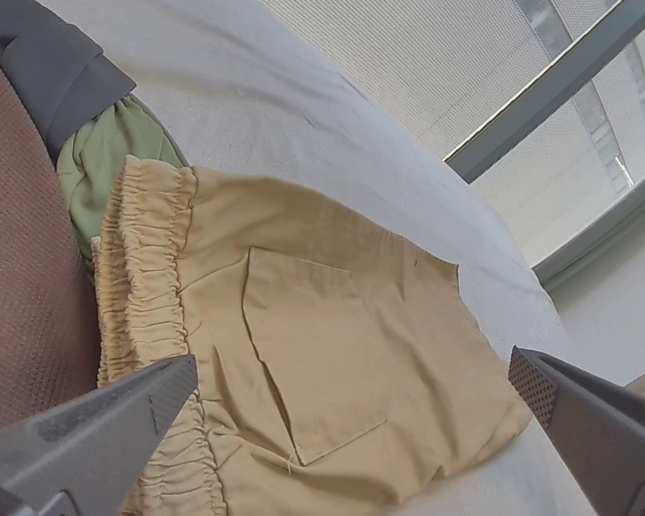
Q: From where the camera sits, does the spot at (115, 60) lie nearer than the spot at (135, 336)?
[A] No
[B] Yes
A: A
Q: Depth to the spot at (428, 68), please.
[A] 22.3 inches
[B] 42.5 inches
A: B
Q: What's the depth to the spot at (136, 48)?
[A] 18.2 inches
[B] 10.5 inches
A: B
Q: Pick the farther one: the spot at (160, 336) or the spot at (270, 342).
[A] the spot at (270, 342)
[B] the spot at (160, 336)
A: A
Q: Based on this photo, what's the distance between the spot at (115, 60) and the spot at (413, 237)?
[A] 35.1 inches
[B] 17.8 inches
A: B
